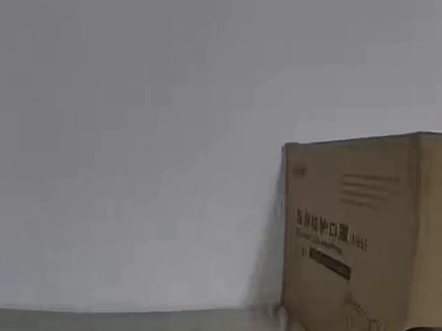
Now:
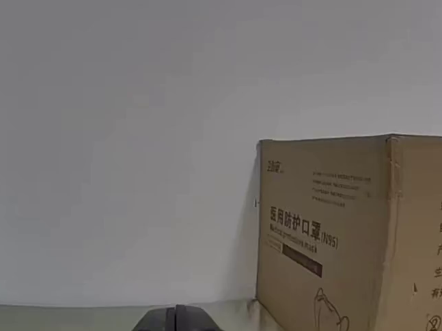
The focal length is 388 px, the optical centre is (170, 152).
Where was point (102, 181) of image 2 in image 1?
[127, 185]
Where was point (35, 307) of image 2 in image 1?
[59, 312]
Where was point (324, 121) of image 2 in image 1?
[348, 123]
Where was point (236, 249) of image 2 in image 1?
[262, 253]
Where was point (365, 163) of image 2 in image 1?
[393, 163]
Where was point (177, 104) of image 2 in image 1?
[201, 107]
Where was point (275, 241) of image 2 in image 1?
[302, 245]
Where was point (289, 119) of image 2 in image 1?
[313, 121]
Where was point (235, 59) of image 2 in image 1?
[258, 62]
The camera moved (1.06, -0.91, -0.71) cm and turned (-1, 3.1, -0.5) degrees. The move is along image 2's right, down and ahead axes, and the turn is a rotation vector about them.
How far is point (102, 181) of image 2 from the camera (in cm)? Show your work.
In image 1: (127, 185)
Lens distortion: small
With the camera's turn undone = (127, 185) rotated by (1, -3.1, 0.5) degrees = (105, 178)
Shift in x = 105 − 102 = 3 px, too small to triangulate
Depth ≈ 108.5 cm
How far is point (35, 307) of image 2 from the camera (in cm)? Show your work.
In image 1: (59, 312)
Lens distortion: too large to triangulate
Depth ≈ 103.0 cm
